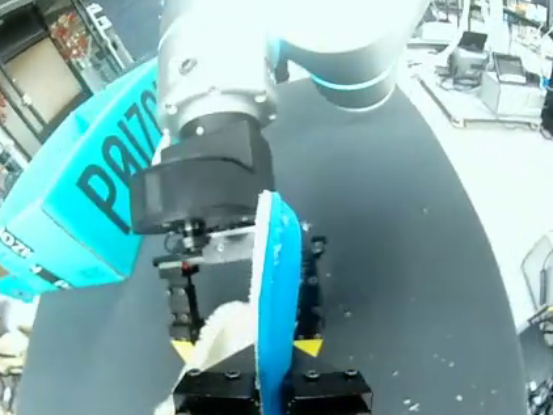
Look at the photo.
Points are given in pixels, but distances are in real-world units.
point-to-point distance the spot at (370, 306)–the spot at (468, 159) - 1.39 meters
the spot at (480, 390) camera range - 0.13 meters
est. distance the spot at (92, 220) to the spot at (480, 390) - 0.41 meters
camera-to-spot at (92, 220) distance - 0.27 meters
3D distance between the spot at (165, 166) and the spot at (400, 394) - 0.21 meters
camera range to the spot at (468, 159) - 1.19 meters
